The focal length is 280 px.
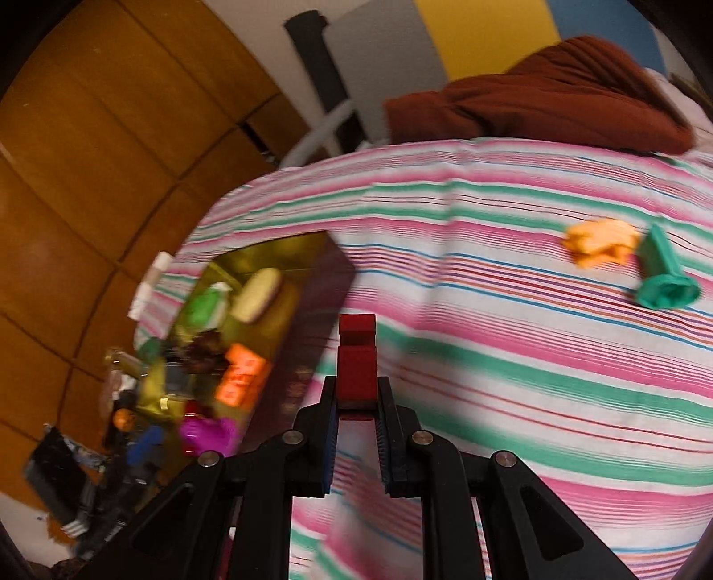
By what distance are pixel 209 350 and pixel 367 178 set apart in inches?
12.24

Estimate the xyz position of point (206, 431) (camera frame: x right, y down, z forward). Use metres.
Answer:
(-0.143, 0.115, 0.218)

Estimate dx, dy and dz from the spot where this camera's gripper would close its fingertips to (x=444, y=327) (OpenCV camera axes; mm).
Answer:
(65, -25, 65)

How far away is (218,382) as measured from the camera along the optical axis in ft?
0.991

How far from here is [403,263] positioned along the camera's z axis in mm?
249

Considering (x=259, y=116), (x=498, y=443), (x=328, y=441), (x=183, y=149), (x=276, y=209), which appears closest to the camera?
(x=328, y=441)

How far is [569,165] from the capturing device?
20.5cm

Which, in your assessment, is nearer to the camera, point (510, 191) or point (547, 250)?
point (547, 250)

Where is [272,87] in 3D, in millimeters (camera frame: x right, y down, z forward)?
(-426, -1160, 1018)

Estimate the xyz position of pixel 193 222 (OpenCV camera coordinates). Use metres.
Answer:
(-0.630, -0.346, 0.895)

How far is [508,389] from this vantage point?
5.92 inches

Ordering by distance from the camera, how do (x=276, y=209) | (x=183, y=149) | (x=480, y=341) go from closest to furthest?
1. (x=480, y=341)
2. (x=276, y=209)
3. (x=183, y=149)

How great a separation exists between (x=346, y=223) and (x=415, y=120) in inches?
8.30

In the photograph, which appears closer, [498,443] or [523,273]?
[498,443]

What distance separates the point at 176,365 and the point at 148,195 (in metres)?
0.832

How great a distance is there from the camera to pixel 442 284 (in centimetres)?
21.5

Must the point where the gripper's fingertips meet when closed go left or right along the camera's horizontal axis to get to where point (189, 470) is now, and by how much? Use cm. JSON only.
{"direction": "left", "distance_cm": 4.8}

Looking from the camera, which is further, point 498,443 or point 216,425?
point 216,425

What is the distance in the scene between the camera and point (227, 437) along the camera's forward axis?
23.1cm

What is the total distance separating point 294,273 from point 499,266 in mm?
228

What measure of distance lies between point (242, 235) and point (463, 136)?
433mm

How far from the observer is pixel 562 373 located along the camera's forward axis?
5.37 inches

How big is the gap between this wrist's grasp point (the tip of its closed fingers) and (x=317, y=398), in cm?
9.8

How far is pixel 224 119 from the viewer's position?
87.9 cm

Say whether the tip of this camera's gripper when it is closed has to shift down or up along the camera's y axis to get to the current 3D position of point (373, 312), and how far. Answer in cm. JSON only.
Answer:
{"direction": "up", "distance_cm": 3.6}

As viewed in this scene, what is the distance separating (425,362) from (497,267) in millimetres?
97

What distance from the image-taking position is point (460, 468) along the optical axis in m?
0.061
